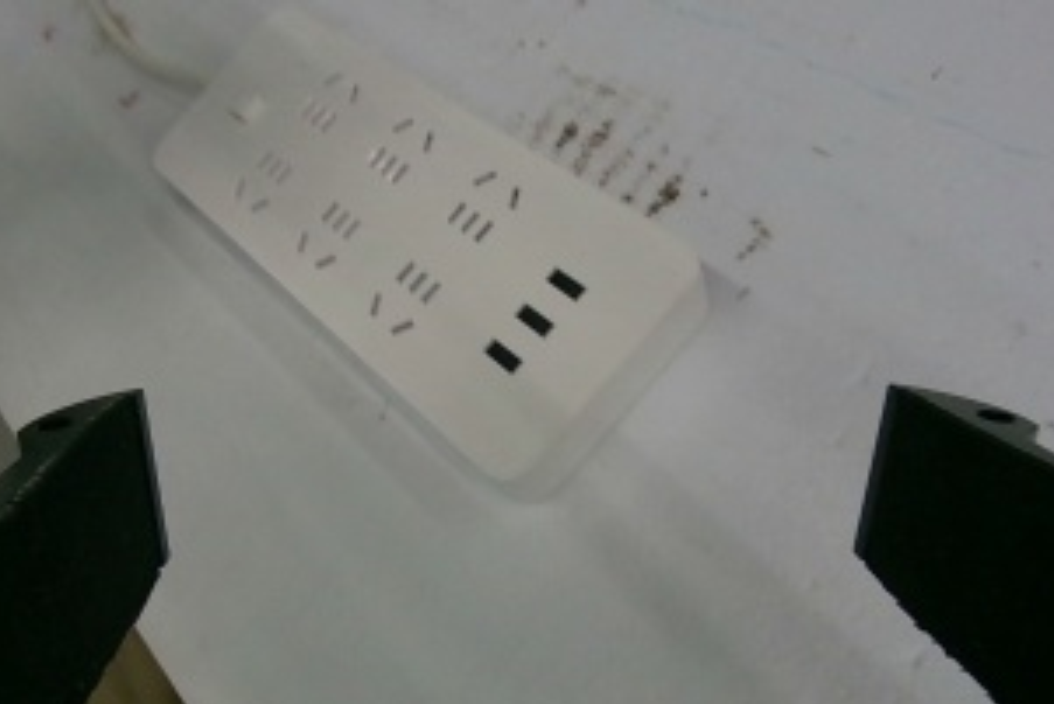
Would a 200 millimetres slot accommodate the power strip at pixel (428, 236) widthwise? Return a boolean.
True
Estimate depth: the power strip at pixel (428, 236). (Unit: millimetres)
246 millimetres.
